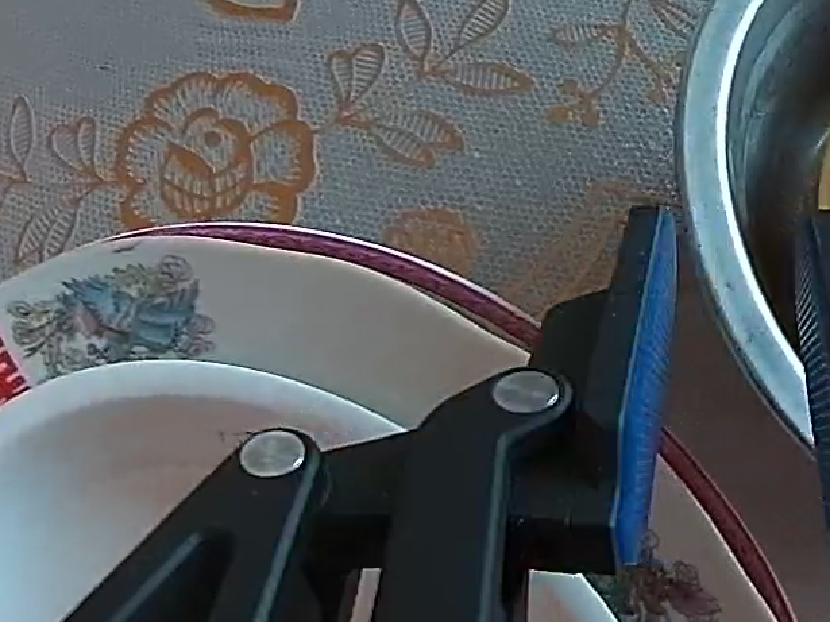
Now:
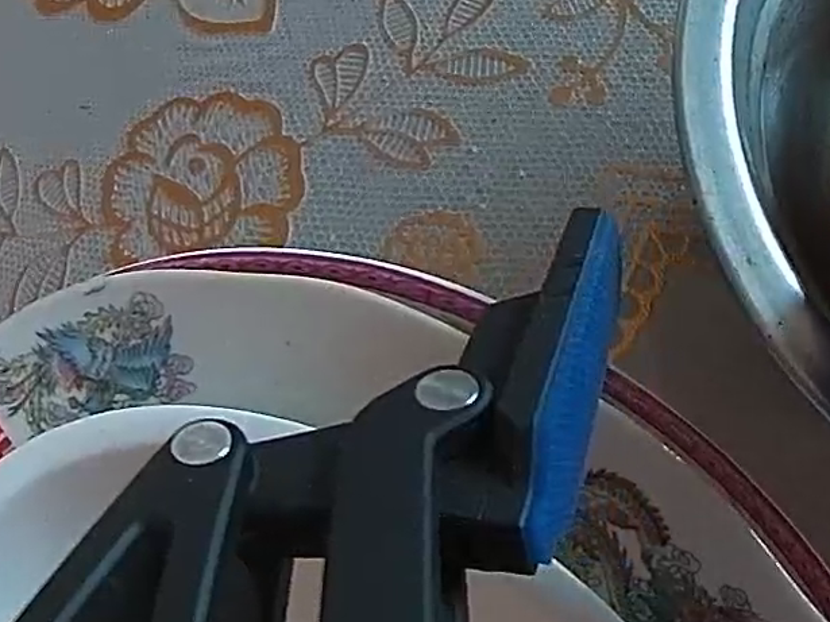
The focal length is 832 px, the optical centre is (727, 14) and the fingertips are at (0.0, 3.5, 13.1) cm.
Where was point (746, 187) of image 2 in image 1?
[730, 220]
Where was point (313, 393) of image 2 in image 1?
[330, 365]
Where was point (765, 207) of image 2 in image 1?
[743, 238]
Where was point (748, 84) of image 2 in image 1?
[737, 128]
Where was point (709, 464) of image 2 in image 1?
[669, 454]
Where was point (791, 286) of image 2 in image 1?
[761, 309]
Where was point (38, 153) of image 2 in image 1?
[54, 106]
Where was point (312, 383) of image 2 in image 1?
[328, 356]
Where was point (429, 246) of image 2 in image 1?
[427, 239]
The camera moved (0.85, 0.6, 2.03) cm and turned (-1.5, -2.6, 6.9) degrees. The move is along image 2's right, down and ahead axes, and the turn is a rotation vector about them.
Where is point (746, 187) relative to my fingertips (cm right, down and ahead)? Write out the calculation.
Match in image 1: (730, 220)
Lens distortion: small
Corrected for the turn = (730, 220) rotated by (1.5, 2.6, -6.9) degrees = (791, 193)
Shift in x = 791 - 746 = 45 px
Pixels from centre = 791 - 727 = 64 px
Depth = (focal length * move right - pixels from centre * move ahead) / shift = (832 * 0.85 - 64 * 2.03) / 45 = (707.2 - 129.92) / 45 = 577.28 / 45 = 12.8 cm
Right of the camera = (x - centre x) * depth / focal length = (746 - 727) * 12.8 / 832 = 0.3 cm
Down from the camera = (y - centre y) * depth / focal length = (187 - 14) * 12.8 / 832 = 2.7 cm
Offset = (right, down, depth) - fingertips = (0.3, 2.7, 12.8) - (0.0, 3.5, 13.1) = (0.3, -0.8, -0.3) cm
Between the fingers? yes
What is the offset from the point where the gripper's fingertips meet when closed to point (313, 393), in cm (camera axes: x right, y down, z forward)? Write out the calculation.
Match in image 1: (330, 365)
Lens distortion: too large to triangulate
Depth by eye: about 11.2 cm
Right of the camera: about -6.7 cm
Down from the camera: about 6.1 cm
Offset = (right, down, depth) - fingertips = (-6.7, 6.1, 11.2) - (0.0, 3.5, 13.1) = (-6.7, 2.6, -1.9) cm
Between the fingers? no
